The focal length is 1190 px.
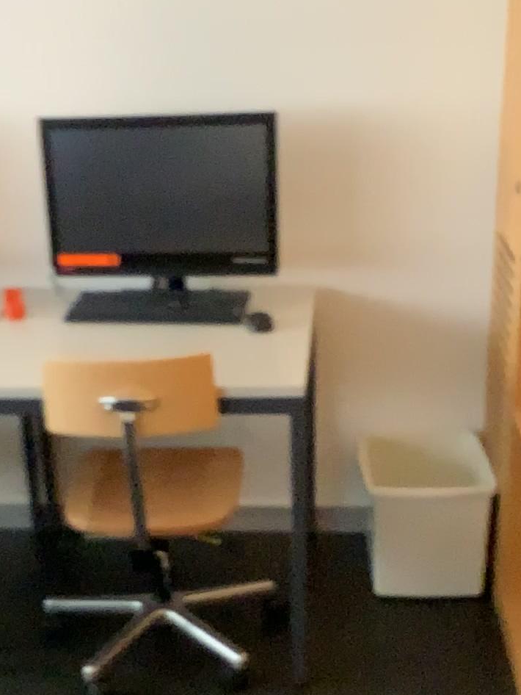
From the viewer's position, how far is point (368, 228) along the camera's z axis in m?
3.18

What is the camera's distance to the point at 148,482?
2804 mm

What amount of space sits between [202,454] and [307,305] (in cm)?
43

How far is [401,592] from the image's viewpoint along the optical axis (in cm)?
303

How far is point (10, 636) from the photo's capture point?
2879 mm

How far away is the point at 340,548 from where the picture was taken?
3422mm

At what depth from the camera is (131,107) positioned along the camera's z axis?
10.3ft

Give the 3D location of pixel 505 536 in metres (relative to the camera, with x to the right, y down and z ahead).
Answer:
(0.61, 0.47, 2.97)

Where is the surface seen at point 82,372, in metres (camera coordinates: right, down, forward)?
(-0.37, 0.05, 2.47)

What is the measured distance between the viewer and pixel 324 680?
270 centimetres

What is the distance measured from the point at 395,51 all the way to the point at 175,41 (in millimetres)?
553

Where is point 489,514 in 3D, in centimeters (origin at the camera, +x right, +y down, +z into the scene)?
(58, 43, 303)

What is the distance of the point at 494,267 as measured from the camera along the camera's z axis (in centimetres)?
294

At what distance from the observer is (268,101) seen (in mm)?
3126
